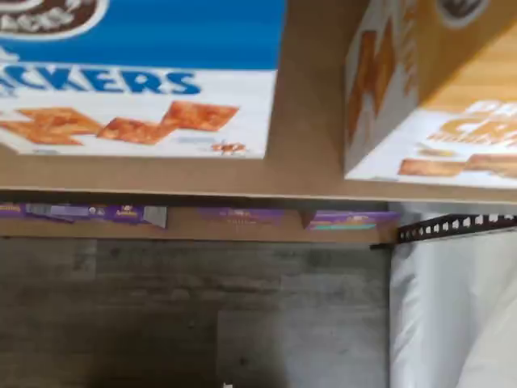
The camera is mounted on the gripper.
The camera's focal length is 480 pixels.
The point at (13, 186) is 0 mm above the shelf.
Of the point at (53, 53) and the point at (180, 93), the point at (53, 53) is higher.
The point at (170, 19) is 161 mm above the shelf.
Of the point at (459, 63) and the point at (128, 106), the point at (128, 106) is lower.
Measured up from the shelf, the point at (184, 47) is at 146 mm.
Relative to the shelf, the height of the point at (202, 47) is 146 mm.
